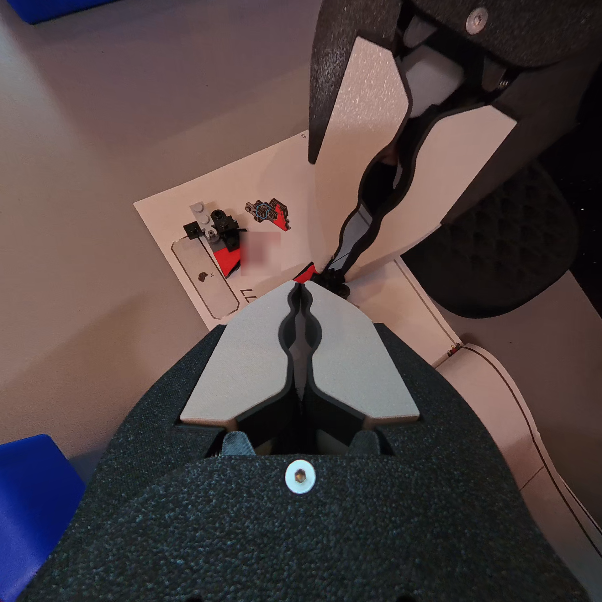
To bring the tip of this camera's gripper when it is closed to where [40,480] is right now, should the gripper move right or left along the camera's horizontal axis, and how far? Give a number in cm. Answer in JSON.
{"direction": "left", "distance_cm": 8.8}

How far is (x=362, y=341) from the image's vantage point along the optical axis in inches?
3.45

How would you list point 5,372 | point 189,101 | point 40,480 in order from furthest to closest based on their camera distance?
point 189,101, point 5,372, point 40,480

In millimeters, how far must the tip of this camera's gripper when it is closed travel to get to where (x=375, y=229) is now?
49

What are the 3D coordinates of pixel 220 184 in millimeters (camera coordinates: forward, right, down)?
(163, -52, -75)

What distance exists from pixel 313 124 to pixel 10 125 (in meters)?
0.192

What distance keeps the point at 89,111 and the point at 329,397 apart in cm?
22.6

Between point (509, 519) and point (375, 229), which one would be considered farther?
point (375, 229)

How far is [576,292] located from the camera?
18.1 cm

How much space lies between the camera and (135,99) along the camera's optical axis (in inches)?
6.62

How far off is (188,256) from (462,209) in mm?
143

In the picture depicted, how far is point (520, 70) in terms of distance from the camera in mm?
85

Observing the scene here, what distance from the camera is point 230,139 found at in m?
0.171

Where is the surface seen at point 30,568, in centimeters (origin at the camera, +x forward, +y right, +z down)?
(7.2, -7.6, 7.6)

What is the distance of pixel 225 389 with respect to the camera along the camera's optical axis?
0.236 feet

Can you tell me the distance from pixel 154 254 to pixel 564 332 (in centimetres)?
27.1

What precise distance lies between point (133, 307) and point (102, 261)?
0.107 feet

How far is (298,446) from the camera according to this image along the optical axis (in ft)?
0.440

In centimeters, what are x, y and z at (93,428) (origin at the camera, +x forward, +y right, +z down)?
(12.5, -10.2, 6.3)

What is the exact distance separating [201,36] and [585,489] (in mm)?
394

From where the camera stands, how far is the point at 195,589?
0.038m

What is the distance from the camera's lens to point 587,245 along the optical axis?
7.07 inches

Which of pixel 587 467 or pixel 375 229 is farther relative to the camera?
pixel 587 467

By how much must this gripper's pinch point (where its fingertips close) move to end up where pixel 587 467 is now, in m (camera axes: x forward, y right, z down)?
(0.009, 0.174, 0.110)

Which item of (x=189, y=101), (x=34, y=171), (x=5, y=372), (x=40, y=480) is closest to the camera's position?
(x=40, y=480)

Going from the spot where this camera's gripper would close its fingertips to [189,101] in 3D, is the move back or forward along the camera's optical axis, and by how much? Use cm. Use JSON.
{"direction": "forward", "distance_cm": 2.9}

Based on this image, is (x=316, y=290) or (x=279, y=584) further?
(x=316, y=290)
